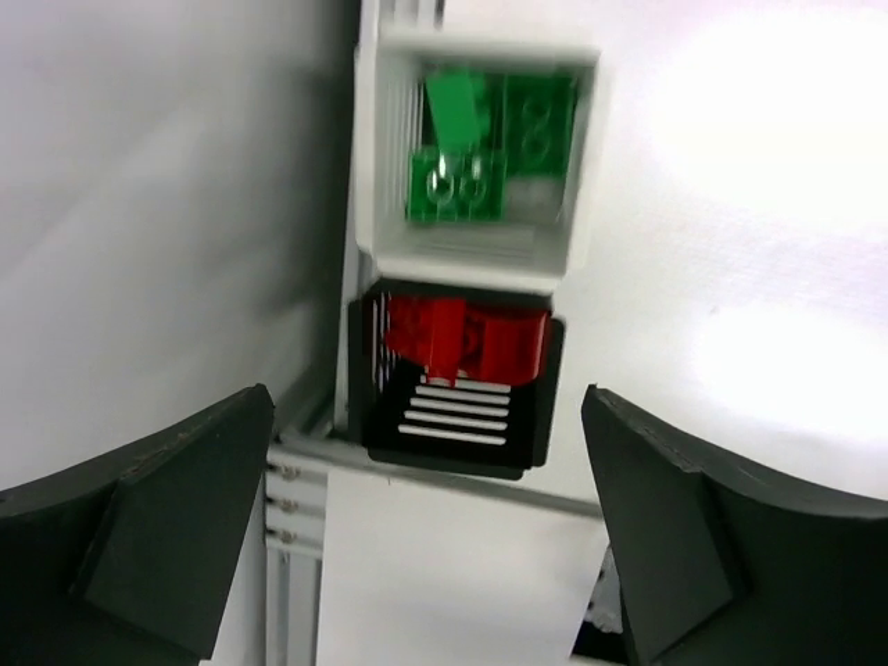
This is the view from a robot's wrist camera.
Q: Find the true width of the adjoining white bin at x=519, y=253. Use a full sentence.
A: Width-wise, the adjoining white bin at x=519, y=253 comes in at 84 mm.
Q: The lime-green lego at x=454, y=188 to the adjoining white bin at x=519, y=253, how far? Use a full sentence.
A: Measured in 3D, the distance from the lime-green lego at x=454, y=188 to the adjoining white bin at x=519, y=253 is 54 mm.
